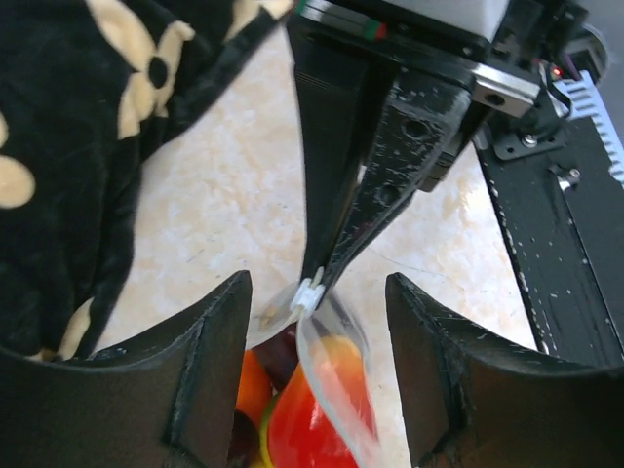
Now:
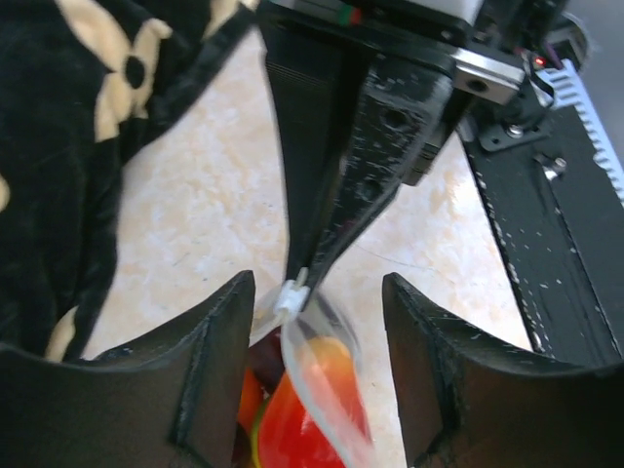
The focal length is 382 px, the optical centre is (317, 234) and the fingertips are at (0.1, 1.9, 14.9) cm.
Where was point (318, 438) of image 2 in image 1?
[327, 433]
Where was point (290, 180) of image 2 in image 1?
[310, 183]
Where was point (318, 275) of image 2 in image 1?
[333, 274]
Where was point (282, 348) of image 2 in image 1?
[297, 343]
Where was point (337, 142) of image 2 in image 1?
[358, 148]
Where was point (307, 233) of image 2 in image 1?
[324, 234]
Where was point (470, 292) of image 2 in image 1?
[480, 299]
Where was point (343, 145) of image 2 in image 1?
[364, 151]
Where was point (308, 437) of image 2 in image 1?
[317, 432]
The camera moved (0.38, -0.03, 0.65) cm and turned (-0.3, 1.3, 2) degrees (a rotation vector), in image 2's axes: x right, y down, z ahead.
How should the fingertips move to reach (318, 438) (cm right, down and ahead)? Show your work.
In image 1: (327, 433)
Lens distortion: small
With the camera's turn undone = (327, 433) rotated by (0.3, -1.3, -2) degrees = (325, 430)
Disparity in y = 430 - 438 = -8 px, too small to triangulate
Estimated depth ≈ 19.4 cm
Right of the camera = (x - centre x) · depth / focal length = (318 - 317) · 19.4 / 382 = 0.1 cm
Down from the camera = (y - centre y) · depth / focal length = (438 - 234) · 19.4 / 382 = 10.4 cm
Offset = (right, down, depth) - fingertips = (0.1, 10.4, 19.4) - (0.1, 1.9, 14.9) = (0.0, 8.5, 4.5) cm
Is that point where the fingertips would close? no
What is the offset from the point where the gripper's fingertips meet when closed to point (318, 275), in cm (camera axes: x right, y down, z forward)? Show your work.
In image 1: (333, 274)
Lens distortion: small
With the camera's turn undone = (333, 274) rotated by (0.3, -1.3, -2) degrees = (326, 272)
Disparity in x = 326 - 318 = 8 px, too small to triangulate
Estimated depth ≈ 16.5 cm
Right of the camera = (x - centre x) · depth / focal length = (318 - 317) · 16.5 / 382 = 0.0 cm
Down from the camera = (y - centre y) · depth / focal length = (275 - 234) · 16.5 / 382 = 1.8 cm
Offset = (right, down, depth) - fingertips = (0.0, 1.8, 16.5) - (0.1, 1.9, 14.9) = (-0.1, -0.1, 1.6) cm
Is that point where the fingertips would close? maybe
